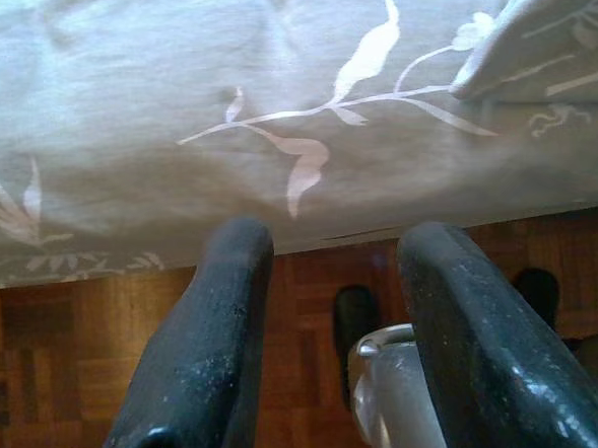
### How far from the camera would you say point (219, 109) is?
22.4 cm

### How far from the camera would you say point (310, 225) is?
24.6 cm

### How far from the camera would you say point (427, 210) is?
23.8 cm

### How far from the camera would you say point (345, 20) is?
21.7 cm

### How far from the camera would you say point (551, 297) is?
64.4 cm

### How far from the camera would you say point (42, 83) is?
23.1 cm

